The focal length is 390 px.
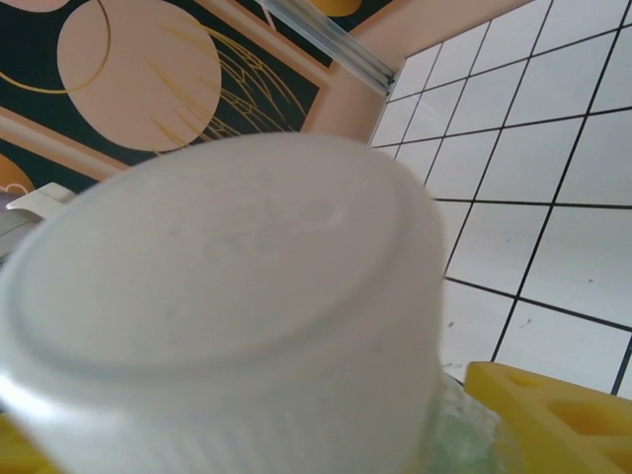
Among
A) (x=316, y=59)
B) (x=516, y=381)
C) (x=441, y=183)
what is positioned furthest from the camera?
(x=316, y=59)

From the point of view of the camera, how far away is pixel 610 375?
291 mm

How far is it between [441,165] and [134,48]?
0.526m

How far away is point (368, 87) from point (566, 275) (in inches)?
24.31

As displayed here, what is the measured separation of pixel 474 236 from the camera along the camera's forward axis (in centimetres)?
45.1

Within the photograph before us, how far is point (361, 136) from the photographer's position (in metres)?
0.836

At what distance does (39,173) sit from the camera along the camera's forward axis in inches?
23.43

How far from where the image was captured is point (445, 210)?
50.6 centimetres

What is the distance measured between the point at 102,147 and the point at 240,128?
0.236m

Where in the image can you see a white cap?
(217, 296)

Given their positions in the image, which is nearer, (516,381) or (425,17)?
(516,381)

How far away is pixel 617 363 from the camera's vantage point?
0.953 feet

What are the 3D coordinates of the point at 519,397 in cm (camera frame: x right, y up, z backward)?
(3.7, -2.8, -7.0)

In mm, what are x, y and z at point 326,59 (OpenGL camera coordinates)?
(22, 368, -787)

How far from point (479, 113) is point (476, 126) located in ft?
0.073

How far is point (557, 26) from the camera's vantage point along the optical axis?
470mm

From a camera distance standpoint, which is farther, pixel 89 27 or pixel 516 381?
pixel 89 27

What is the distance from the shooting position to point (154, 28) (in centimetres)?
64.4
